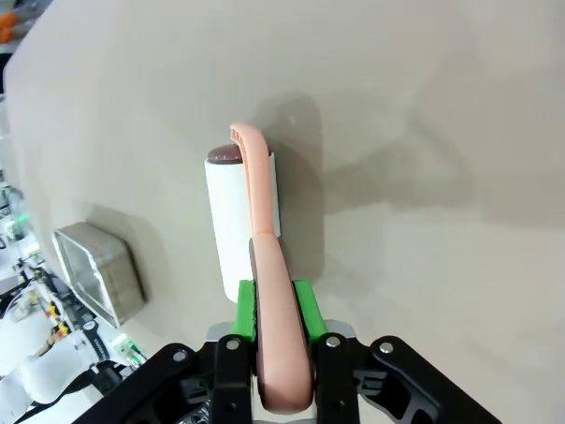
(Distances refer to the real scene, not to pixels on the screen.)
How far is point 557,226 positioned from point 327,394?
0.490 ft

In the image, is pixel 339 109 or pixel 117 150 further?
pixel 117 150

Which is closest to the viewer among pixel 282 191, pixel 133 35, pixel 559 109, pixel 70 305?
pixel 559 109

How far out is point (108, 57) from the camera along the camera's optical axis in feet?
1.01

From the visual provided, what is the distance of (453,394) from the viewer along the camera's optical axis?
8.3 cm

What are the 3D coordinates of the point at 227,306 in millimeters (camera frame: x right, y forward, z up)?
(-54, 325, -93)

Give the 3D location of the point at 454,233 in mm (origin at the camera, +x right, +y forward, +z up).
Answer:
(97, 176, -12)

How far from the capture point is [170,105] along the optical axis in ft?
0.90

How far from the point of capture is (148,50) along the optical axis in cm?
26.9

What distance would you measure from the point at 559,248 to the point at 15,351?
4263 mm

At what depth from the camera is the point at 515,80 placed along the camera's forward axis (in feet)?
0.42

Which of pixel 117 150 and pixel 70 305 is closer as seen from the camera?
pixel 117 150

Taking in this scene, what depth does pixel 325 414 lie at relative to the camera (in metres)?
0.08

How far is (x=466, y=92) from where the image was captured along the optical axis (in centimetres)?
14.7

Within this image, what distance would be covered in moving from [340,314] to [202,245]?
144 millimetres

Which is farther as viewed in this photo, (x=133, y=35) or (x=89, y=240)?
(x=89, y=240)

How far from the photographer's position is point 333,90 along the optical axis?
0.19 metres

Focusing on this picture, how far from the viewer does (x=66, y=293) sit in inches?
65.55

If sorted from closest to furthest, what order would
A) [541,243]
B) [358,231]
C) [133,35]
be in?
[541,243] < [358,231] < [133,35]

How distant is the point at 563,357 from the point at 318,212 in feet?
0.65

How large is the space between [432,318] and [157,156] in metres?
0.27

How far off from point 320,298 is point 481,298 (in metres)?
0.12

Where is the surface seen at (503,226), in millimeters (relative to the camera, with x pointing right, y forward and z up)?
(120, 158, -7)
